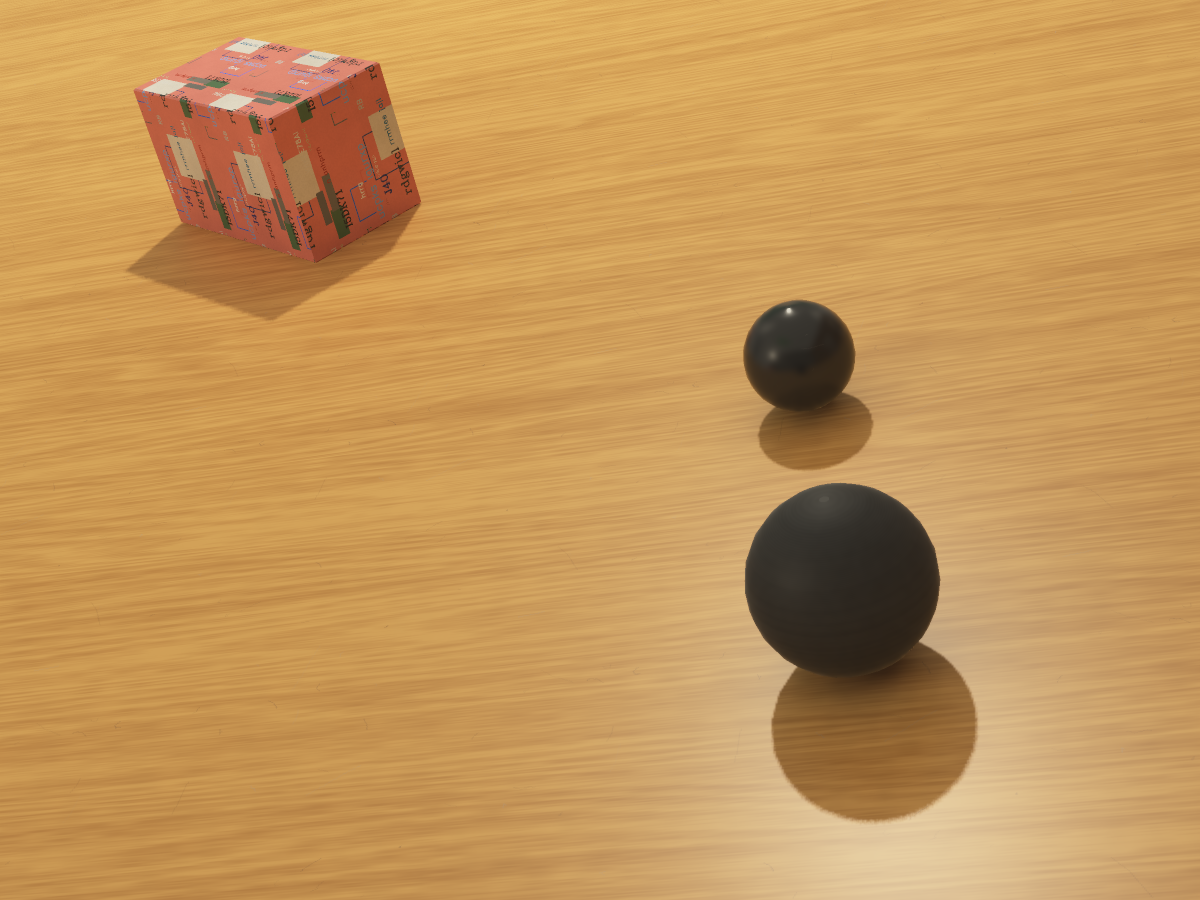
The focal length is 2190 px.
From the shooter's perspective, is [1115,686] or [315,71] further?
[315,71]

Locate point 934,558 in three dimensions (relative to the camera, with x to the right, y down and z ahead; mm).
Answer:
(96, 31, 631)

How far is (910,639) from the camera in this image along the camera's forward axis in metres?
0.63

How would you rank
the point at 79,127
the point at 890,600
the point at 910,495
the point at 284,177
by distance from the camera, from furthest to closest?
1. the point at 79,127
2. the point at 284,177
3. the point at 910,495
4. the point at 890,600

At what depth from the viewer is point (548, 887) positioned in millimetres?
599

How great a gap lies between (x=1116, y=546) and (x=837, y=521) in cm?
10.6

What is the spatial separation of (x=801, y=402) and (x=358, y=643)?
176 millimetres

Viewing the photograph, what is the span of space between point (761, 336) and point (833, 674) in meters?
0.17

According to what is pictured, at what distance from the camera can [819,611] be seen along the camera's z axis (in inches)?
24.21

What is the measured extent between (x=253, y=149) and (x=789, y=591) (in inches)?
18.23

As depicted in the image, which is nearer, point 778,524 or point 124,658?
point 778,524

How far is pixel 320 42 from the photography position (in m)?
1.28

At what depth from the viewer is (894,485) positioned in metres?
0.73

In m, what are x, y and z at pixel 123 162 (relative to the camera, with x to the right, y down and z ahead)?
(-0.257, -0.155, 1.183)

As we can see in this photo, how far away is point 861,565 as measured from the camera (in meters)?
0.61

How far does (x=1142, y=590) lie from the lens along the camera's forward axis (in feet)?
2.13

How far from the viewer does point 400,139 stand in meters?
1.02
